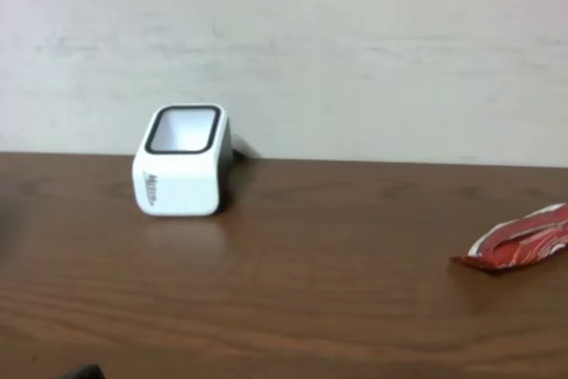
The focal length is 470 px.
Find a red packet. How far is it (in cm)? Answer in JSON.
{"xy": [528, 239], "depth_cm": 40.4}
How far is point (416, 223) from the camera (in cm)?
47.5
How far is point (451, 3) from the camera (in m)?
0.511
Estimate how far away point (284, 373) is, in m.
0.310
